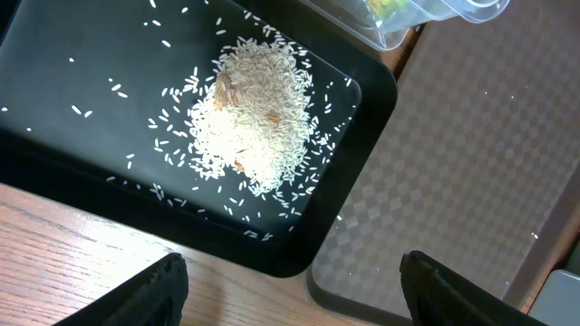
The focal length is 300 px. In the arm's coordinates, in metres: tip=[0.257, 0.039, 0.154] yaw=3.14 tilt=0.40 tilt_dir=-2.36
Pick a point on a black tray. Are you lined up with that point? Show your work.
Black tray: at (61, 158)
Going straight down, the gripper lands at: (236, 170)
Gap right in the picture ≈ -0.127 m
Gap up in the picture ≈ 0.015 m
Picture right, in the arm's axes = (cos(yaw), sin(yaw)) = (cos(3.14), sin(3.14)) = (-1.000, 0.002)
Picture up, in the arm's axes = (-sin(yaw), cos(yaw)) = (-0.002, -1.000)
Move = gap right × picture right + gap up × picture up = -0.127 × (-1.000, 0.002) + 0.015 × (-0.002, -1.000) = (0.127, -0.015) m
Goal = tip + move = (0.257, 0.039) + (0.127, -0.015) = (0.384, 0.024) m
Length of the move = √(0.127² + (-0.015)²) = 0.128 m
Lined up (within 0.02 m)? 0.128 ≥ 0.02, so no
